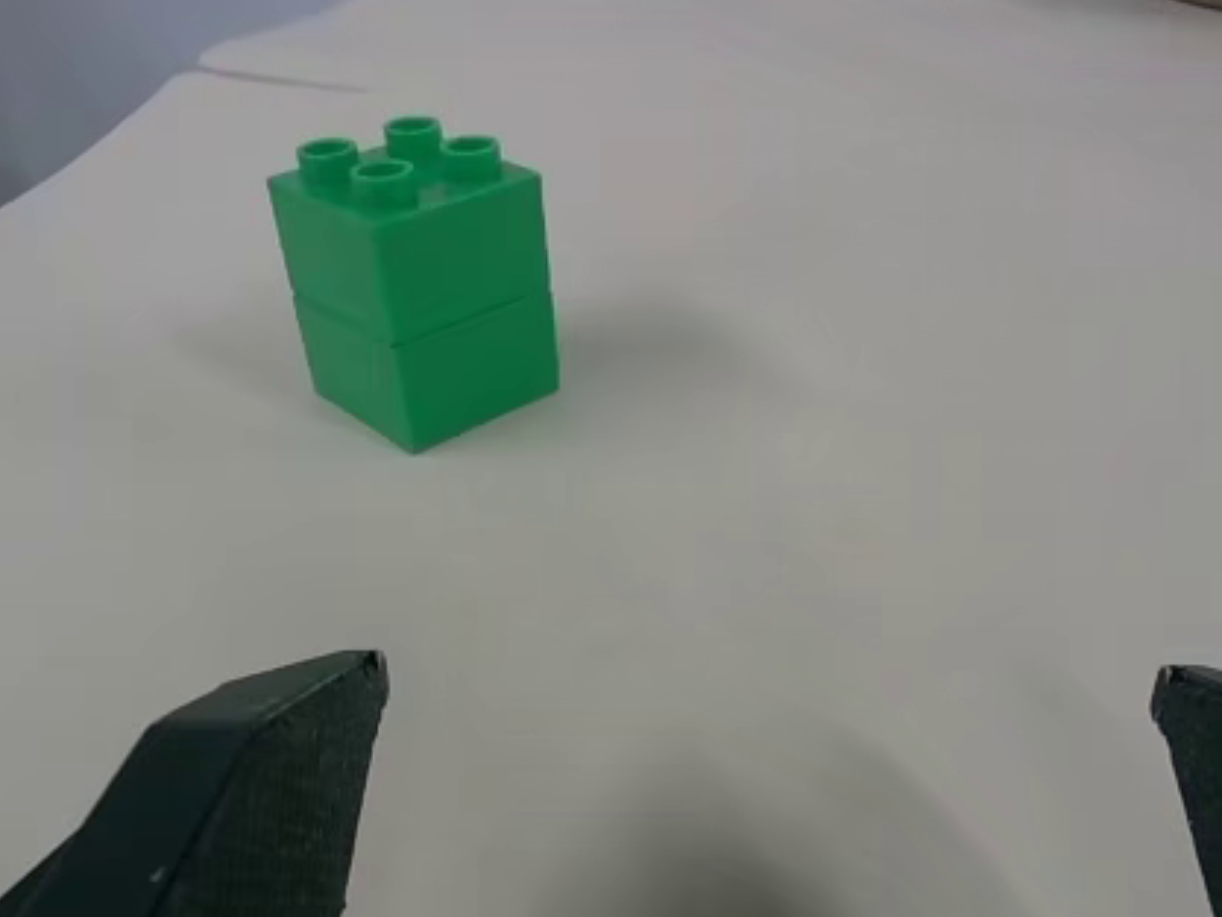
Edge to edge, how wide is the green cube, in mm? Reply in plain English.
Best guess: 50 millimeters.
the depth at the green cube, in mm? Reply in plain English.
The camera is 199 millimeters from the green cube.
